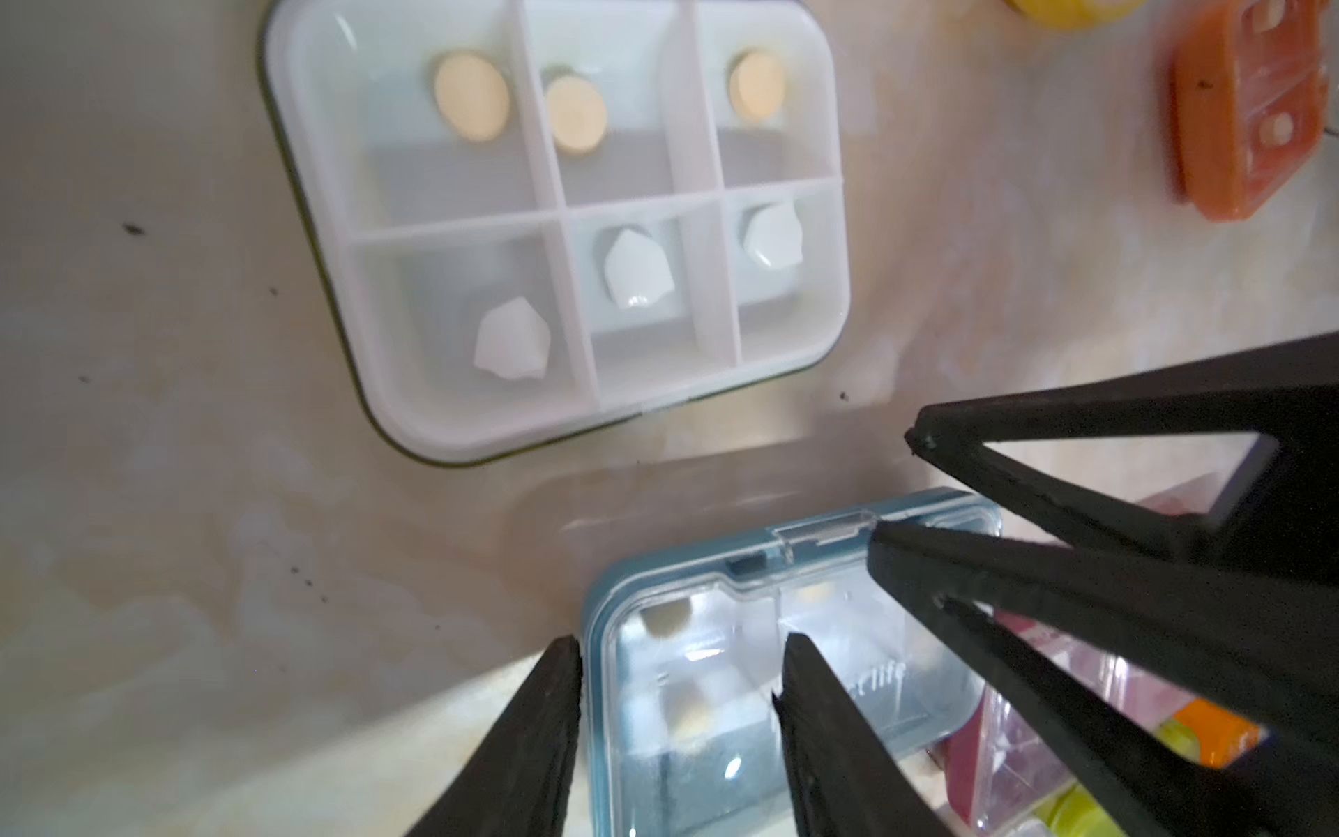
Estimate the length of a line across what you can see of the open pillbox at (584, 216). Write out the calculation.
True size ≈ 9.3 cm
Edges: (313, 236), (842, 198)
Size in the image = √((842 − 313)² + (236 − 198)²) = 530 px
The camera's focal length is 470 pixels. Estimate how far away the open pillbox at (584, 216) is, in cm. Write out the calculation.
Depth = focal length × true size / size in the image = 470 × 9.3 / 530 = 8.2 cm
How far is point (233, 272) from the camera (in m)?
0.073
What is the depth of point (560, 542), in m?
0.100
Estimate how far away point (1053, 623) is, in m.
0.080
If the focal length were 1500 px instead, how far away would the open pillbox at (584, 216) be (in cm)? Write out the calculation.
Depth = focal length × true size / size in the image = 1500 × 9.3 / 530 = 26.3 cm
